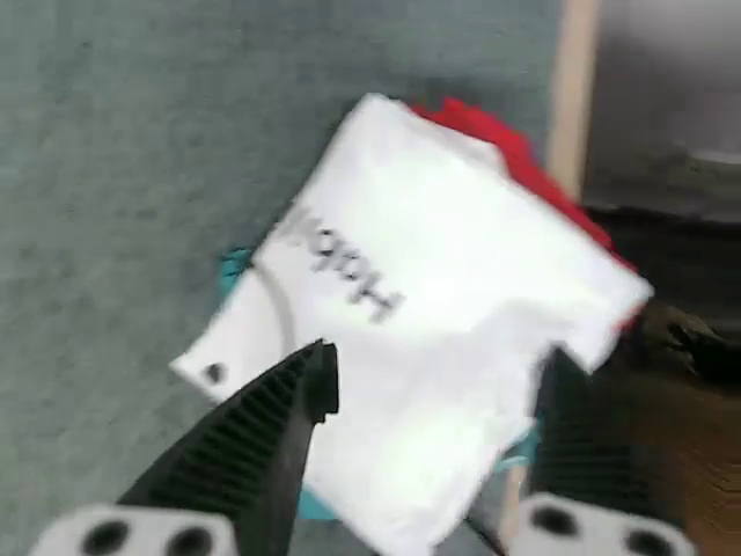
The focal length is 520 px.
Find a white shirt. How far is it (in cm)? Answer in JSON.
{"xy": [440, 314], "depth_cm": 24.2}
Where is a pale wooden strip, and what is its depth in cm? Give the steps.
Position in the image: (576, 94)
Opposite edges: (552, 96), (591, 100)
Size in pixels = √((591 − 552)² + (100 − 96)²) = 39 px
Physical size ≈ 2.1 cm
Depth = focal length × physical size / size in pixels = 520 × 2.1 / 39 = 28.0 cm
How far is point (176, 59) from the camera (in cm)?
30.4
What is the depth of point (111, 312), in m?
0.31
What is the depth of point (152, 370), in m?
0.31
